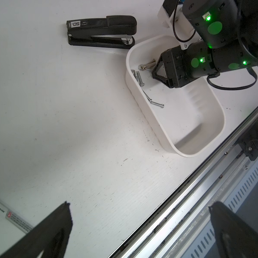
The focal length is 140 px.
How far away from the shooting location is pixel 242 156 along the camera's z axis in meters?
0.378

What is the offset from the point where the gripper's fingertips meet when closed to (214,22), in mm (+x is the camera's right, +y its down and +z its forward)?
(91, -165, 62)

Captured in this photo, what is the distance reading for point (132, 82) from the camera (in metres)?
0.297

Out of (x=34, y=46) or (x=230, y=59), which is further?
(x=34, y=46)

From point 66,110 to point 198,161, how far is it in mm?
325

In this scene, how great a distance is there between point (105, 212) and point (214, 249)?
26.1 cm

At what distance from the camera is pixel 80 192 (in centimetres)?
28.3

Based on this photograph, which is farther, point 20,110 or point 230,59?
point 20,110

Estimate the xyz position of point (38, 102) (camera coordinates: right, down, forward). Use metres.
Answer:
(-0.173, -0.048, 0.299)

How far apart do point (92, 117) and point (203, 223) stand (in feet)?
1.102

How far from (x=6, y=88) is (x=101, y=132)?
18.8cm

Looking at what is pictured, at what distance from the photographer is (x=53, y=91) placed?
12.12 inches

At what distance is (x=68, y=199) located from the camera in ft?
0.911

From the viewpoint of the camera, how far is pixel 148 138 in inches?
13.02

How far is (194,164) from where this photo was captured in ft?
1.131

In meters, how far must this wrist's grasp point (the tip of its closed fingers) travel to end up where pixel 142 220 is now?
0.238

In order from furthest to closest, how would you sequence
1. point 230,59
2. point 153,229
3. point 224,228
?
point 153,229, point 230,59, point 224,228

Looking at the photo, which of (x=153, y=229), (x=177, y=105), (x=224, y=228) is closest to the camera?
(x=224, y=228)

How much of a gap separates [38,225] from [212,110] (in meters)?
0.366

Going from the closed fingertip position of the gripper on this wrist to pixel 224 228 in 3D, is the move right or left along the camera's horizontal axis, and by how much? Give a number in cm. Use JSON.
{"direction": "right", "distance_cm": 4.4}

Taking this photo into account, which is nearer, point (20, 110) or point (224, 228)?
point (224, 228)

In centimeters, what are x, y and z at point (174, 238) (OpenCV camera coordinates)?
(9.9, 21.7, 30.0)

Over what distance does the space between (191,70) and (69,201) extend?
315mm

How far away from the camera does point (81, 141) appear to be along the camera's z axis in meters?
0.301

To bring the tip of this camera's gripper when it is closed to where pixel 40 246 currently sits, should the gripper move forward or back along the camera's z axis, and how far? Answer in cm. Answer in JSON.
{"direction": "back", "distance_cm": 2.3}

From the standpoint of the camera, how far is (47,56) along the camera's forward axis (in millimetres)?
320

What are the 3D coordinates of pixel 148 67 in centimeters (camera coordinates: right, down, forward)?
(5.0, -14.7, 36.1)
